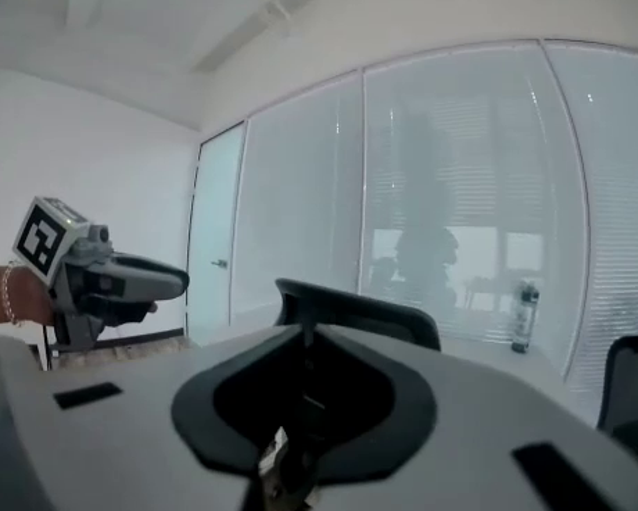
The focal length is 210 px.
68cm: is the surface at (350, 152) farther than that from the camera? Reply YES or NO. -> YES
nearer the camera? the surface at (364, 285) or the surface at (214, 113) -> surface at (364, 285)
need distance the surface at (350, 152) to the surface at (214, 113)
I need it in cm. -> 199.2
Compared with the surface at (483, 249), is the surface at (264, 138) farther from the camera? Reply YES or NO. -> YES
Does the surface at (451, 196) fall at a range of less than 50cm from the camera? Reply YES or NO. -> NO
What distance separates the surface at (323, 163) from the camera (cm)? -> 120.0
